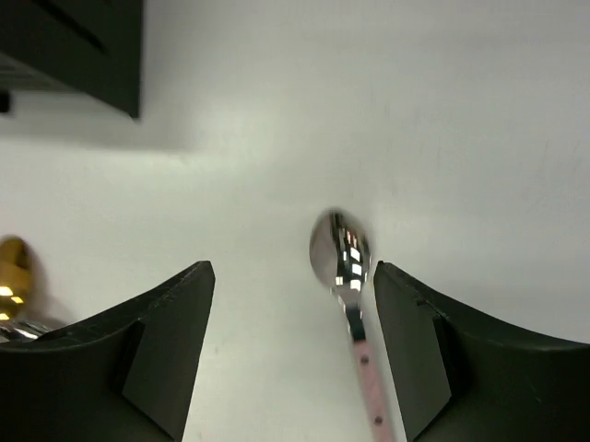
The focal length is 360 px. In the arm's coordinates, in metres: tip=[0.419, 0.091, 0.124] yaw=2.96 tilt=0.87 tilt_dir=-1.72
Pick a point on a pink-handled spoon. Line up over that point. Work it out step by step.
Pink-handled spoon: pixel (340, 253)
Spot straight below the gripper: (301, 249)
Gap right in the picture ~ 0.027 m
Gap up in the picture ~ -0.001 m
Picture right, in the arm's axes = (cos(yaw), sin(yaw)) = (cos(2.96), sin(2.96)) = (-0.984, 0.181)
Picture up, in the arm's axes = (-sin(yaw), cos(yaw)) = (-0.181, -0.984)
Move = gap right * picture right + gap up * picture up = 0.027 * (-0.984, 0.181) + (-0.001) * (-0.181, -0.984) = (-0.026, 0.006) m
Goal = tip + move = (0.419, 0.091) + (-0.026, 0.006) = (0.393, 0.097) m
Distance to move = sqrt((-0.026)**2 + 0.006**2) = 0.027 m
Lined up before moving (within 0.02 m)? 0.027 >= 0.02, so no
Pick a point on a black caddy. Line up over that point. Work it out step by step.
Black caddy: pixel (69, 46)
Spot straight below the gripper: (301, 249)
Gap right in the picture ~ -0.115 m
Gap up in the picture ~ 0.110 m
Picture right, in the arm's axes = (cos(yaw), sin(yaw)) = (cos(2.96), sin(2.96)) = (-0.984, 0.181)
Picture up, in the arm's axes = (-sin(yaw), cos(yaw)) = (-0.181, -0.984)
Move = gap right * picture right + gap up * picture up = -0.115 * (-0.984, 0.181) + 0.110 * (-0.181, -0.984) = (0.093, -0.129) m
Goal = tip + move = (0.419, 0.091) + (0.093, -0.129) = (0.512, -0.038) m
Distance to move = sqrt(0.093**2 + (-0.129)**2) = 0.159 m
Lined up before moving (within 0.02 m)? 0.159 >= 0.02, so no
